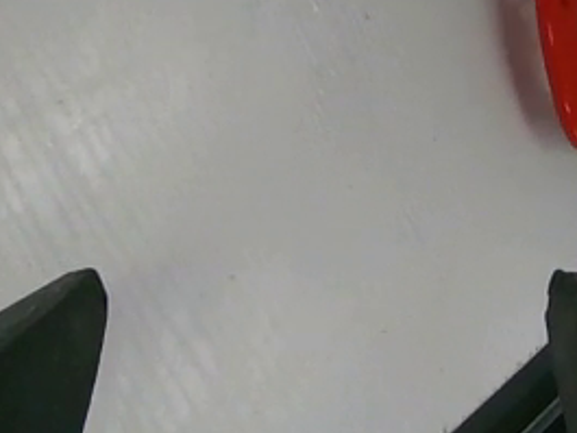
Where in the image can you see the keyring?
(562, 46)

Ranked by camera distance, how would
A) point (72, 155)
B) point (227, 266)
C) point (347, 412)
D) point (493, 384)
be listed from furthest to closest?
point (493, 384) > point (347, 412) > point (227, 266) > point (72, 155)

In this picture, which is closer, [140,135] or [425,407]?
[140,135]

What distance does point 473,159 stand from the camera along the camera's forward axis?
335 millimetres

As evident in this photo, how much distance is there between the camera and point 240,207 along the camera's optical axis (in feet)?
0.937

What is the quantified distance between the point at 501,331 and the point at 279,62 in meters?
0.141

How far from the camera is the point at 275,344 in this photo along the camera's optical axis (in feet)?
0.956

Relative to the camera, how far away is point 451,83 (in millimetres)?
330

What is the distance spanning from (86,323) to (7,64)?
5.30 inches

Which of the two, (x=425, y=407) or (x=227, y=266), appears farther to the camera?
(x=425, y=407)

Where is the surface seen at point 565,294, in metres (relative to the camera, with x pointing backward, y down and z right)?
(-0.138, 0.013, 0.045)

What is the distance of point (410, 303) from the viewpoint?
319 millimetres

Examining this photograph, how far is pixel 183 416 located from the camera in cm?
27.5

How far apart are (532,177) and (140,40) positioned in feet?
0.565

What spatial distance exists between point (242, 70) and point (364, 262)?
81mm

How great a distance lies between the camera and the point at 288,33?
296 mm

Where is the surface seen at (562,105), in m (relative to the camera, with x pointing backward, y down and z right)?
(-0.331, -0.044, 0.108)

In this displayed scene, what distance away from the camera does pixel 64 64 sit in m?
0.258
